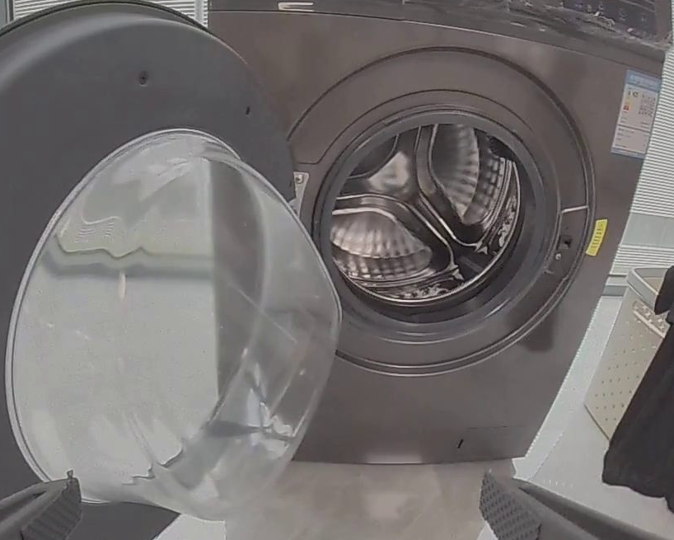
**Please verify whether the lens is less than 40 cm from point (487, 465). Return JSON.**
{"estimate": false}

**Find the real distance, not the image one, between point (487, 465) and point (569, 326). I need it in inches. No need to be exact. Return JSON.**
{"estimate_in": 13}

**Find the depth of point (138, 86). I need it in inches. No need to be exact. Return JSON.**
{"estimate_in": 9}

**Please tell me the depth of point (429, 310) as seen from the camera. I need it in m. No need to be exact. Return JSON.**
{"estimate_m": 0.68}

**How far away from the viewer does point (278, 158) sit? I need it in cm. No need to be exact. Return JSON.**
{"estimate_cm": 42}

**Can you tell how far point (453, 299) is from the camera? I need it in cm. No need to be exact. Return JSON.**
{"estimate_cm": 68}

